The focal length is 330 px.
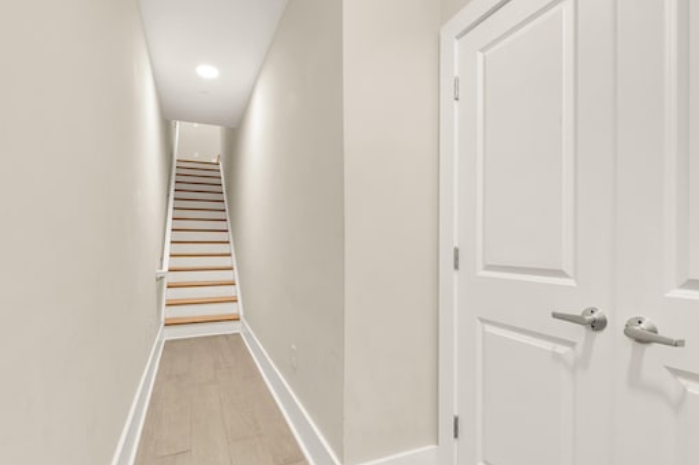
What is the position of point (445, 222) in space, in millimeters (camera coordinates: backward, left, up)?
(-1418, -396, 36)

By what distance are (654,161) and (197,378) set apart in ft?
9.06

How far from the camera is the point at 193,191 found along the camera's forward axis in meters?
5.67

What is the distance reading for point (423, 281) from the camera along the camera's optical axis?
144 cm

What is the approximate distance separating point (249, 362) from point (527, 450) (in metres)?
2.25

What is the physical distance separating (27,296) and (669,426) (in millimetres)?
1466

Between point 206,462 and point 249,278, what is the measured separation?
2.11 metres

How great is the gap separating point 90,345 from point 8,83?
2.65ft

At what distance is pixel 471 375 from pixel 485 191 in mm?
713

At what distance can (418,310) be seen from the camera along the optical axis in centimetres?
143

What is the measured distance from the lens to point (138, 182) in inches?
81.1

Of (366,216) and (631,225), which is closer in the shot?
(631,225)

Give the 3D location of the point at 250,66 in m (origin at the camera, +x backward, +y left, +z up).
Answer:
(-2.80, 0.85, 1.40)

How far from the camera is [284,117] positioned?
6.99ft

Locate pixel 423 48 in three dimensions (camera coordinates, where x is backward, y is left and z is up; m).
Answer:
(-1.45, -0.31, 0.77)

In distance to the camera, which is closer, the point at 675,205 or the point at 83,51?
the point at 675,205

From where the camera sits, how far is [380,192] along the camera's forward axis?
136 cm

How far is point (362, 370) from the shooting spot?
4.28ft

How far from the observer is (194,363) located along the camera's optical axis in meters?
2.70

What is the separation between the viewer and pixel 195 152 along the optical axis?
7760mm

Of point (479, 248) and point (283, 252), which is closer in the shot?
point (479, 248)

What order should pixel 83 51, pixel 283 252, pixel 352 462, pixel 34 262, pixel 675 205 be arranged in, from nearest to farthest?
1. pixel 34 262
2. pixel 675 205
3. pixel 83 51
4. pixel 352 462
5. pixel 283 252

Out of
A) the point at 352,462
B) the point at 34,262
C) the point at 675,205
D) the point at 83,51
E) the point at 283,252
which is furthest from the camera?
the point at 283,252
